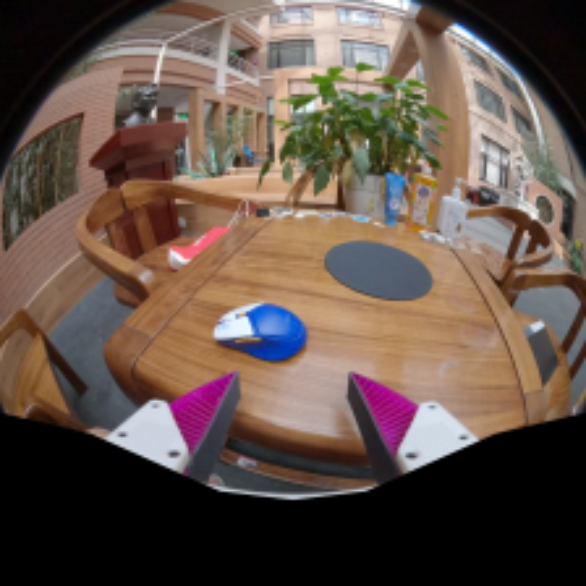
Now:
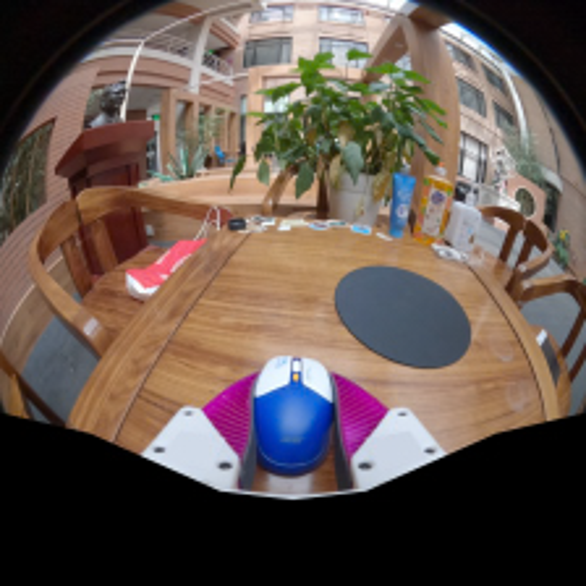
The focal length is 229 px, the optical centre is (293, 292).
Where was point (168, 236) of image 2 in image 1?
[200, 227]
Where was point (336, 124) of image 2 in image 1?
[348, 131]
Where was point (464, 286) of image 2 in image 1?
[439, 260]
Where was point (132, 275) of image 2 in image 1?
[174, 250]
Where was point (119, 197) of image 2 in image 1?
[159, 189]
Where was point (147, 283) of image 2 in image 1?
[187, 255]
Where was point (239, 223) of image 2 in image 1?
[264, 212]
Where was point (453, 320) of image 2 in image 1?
[417, 277]
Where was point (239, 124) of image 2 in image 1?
[267, 124]
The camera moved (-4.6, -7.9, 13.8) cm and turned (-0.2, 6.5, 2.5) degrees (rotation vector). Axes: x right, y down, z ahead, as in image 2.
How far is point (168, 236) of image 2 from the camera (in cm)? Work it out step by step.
Same point in image 1: (200, 227)
Lens distortion: too large to triangulate
Estimated depth ≈ 183.2 cm
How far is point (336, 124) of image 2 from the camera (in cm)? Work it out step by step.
Same point in image 1: (348, 131)
Lens distortion: too large to triangulate
Estimated depth ≈ 73.2 cm
